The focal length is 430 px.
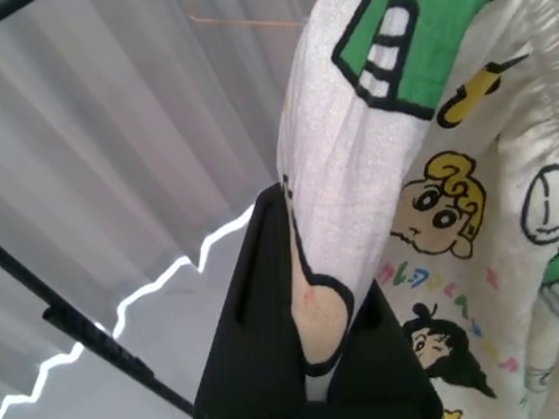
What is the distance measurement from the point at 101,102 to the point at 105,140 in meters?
0.11

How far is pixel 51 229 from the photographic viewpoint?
4.092 ft

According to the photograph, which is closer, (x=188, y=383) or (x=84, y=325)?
(x=84, y=325)

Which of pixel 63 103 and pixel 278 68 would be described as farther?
pixel 278 68

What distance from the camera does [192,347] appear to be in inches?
55.18

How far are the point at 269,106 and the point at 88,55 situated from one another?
61.6cm

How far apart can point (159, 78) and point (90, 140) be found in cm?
26.7

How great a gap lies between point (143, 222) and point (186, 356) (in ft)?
1.57

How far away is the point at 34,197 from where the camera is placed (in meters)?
1.17

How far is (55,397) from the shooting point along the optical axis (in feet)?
4.62

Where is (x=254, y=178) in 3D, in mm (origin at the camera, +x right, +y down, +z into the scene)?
(-102, -118, 1604)

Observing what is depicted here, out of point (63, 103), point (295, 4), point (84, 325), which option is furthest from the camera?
point (295, 4)

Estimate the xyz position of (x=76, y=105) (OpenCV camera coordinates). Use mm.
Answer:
(-551, -283, 1102)

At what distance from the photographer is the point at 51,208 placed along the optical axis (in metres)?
1.22

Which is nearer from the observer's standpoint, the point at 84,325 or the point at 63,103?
the point at 84,325

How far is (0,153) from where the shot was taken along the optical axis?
1.05 metres

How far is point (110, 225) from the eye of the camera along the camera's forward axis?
1362 millimetres

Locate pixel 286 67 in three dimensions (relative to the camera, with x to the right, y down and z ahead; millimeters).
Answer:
(20, -478, 1419)

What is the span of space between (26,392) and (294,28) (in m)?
1.57

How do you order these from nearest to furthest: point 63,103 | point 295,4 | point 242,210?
point 63,103
point 295,4
point 242,210

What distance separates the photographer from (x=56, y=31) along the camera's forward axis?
3.240 feet

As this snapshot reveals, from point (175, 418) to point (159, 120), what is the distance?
2.982ft

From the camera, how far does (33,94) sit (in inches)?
40.53
